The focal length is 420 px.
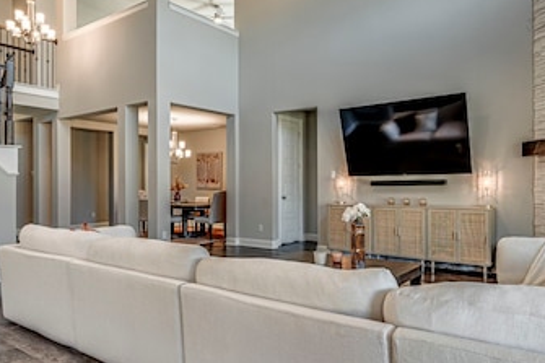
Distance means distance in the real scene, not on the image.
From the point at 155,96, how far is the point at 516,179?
16.9 feet

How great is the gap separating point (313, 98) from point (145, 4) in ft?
9.71

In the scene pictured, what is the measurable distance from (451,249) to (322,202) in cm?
222

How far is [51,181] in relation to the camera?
8804 mm

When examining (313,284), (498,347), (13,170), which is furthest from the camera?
(13,170)

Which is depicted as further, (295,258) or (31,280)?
(295,258)

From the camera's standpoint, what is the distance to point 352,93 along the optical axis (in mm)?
6531

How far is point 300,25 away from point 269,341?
6.34 metres

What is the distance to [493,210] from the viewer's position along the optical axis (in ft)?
16.9

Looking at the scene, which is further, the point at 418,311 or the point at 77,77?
the point at 77,77

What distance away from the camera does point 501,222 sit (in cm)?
512

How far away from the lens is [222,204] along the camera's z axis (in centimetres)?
822

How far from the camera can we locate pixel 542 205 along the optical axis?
4.72 meters

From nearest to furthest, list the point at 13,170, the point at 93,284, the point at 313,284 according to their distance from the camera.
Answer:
the point at 313,284 < the point at 93,284 < the point at 13,170

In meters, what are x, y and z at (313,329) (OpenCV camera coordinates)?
(0.16, 0.56, 1.56)

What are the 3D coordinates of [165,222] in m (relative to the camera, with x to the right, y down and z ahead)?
(-1.58, 0.62, 6.49)

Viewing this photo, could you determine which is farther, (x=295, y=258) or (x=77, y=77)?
(x=77, y=77)

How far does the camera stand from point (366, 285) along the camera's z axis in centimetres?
157

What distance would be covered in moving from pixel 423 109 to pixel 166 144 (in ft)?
12.4

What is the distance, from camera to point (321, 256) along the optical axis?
353cm

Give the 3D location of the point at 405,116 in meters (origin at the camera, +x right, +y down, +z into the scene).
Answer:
(1.89, -0.90, 5.77)

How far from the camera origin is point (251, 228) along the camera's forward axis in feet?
25.2

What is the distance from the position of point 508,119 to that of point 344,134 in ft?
7.44
